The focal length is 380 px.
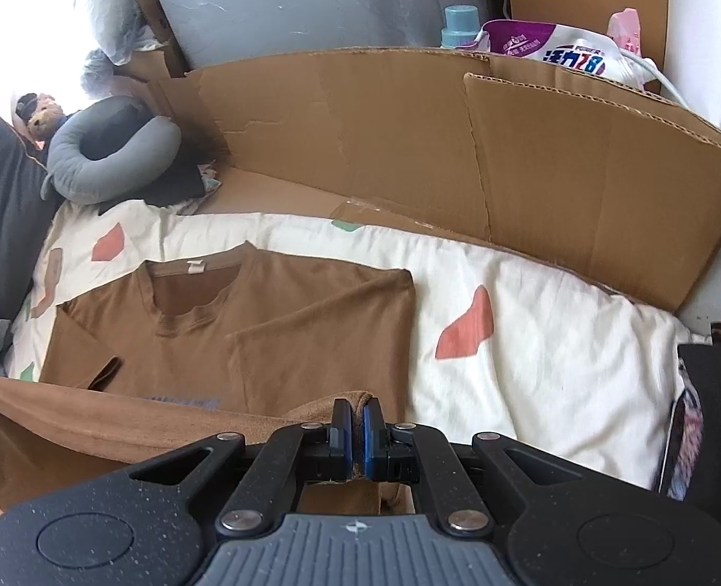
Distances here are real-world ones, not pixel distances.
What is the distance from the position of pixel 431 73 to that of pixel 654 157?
0.681 ft

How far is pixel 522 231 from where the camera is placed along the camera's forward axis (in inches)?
15.05

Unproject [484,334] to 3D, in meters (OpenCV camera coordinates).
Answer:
(0.110, 0.036, 0.329)

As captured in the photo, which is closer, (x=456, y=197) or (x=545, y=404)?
(x=545, y=404)

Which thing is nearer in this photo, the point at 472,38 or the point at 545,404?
the point at 545,404

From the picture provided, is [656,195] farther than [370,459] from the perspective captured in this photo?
Yes

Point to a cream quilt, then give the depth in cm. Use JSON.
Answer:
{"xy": [544, 370], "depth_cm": 30.2}

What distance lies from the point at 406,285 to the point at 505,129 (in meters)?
0.174

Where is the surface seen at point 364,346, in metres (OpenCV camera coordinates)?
(0.004, 0.048, 0.347)

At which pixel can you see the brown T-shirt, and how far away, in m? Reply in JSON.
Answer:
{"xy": [311, 329], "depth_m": 0.369}

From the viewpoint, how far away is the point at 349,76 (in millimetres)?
370

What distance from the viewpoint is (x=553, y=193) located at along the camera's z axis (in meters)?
0.312

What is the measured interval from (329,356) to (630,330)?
27.8 cm

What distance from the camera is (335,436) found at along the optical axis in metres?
0.095

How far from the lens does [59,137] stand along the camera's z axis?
0.521 meters

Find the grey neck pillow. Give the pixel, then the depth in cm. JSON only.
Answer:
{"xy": [103, 147], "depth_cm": 55.8}

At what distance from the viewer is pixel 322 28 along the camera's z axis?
0.387 m

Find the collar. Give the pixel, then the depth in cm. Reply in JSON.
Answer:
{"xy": [192, 298], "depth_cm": 43.8}

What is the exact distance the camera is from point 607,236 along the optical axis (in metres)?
0.299

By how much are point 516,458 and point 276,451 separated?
2.17 inches

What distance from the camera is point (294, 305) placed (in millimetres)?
393

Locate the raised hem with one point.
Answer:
(103, 406)
